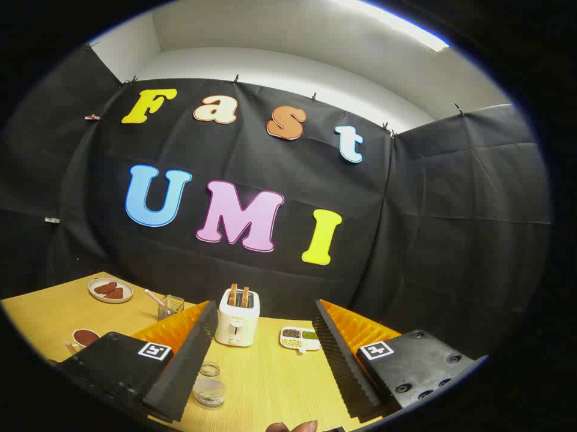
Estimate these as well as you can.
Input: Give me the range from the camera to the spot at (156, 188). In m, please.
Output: ~0.726 metres.
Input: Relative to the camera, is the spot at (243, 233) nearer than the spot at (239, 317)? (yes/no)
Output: No.
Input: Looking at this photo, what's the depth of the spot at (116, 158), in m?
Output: ~0.671 metres.
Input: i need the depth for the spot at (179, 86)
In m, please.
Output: ~0.763 metres.
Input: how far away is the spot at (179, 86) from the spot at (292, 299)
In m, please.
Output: ~1.465 metres.
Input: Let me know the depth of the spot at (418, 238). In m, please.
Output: ~0.794 metres.
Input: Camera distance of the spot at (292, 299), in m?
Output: ~0.847 metres.
